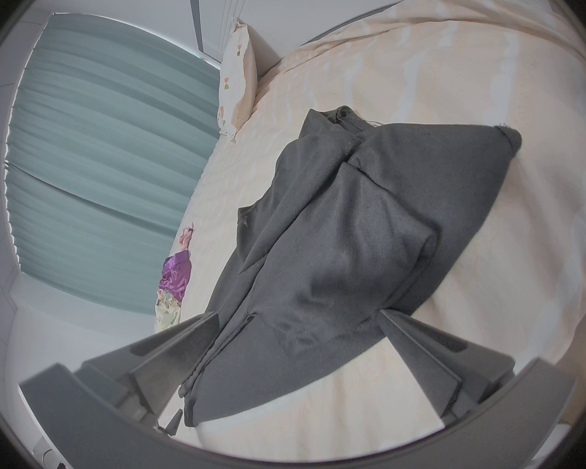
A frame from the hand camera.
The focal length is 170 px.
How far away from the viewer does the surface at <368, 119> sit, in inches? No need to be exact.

The depth is 6 inches.

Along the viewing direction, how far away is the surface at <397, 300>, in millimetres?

Estimated at 81 millimetres.

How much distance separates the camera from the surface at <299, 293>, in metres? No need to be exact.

That's 0.13 metres.

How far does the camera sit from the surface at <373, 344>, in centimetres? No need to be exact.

The camera is 9 centimetres from the surface at <373, 344>.

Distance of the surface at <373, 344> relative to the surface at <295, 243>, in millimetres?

Best guess: 91 millimetres.

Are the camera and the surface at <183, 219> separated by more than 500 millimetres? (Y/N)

Y.

